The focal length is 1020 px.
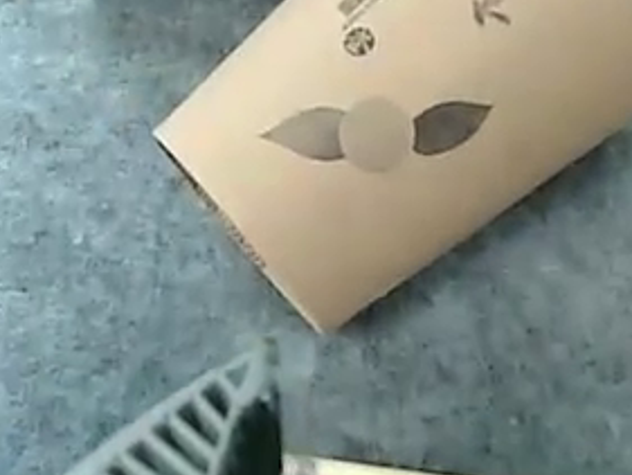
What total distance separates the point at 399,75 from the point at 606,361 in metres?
0.076

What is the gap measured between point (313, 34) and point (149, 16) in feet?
0.247

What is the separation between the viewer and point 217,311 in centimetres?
22.0

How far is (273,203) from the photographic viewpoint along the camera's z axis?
182mm

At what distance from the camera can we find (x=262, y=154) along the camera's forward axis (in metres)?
0.182

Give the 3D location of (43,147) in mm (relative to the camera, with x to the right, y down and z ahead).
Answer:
(-61, -20, 234)

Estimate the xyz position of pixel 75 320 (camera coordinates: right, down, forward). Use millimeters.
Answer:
(-51, 18, 221)

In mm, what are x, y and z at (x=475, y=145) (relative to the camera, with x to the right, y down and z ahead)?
(29, -17, 182)

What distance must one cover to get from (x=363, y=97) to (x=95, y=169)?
79 mm

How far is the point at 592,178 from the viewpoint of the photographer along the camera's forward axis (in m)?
0.219

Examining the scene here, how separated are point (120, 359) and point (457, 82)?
0.309 feet

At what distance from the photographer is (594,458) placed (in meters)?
0.201

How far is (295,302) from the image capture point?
193 millimetres

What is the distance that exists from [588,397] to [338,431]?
0.050m

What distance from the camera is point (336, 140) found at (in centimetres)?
17.9

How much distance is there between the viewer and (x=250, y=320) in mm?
218

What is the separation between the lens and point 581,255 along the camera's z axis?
0.214 metres

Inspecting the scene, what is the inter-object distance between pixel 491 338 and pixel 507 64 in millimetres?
61
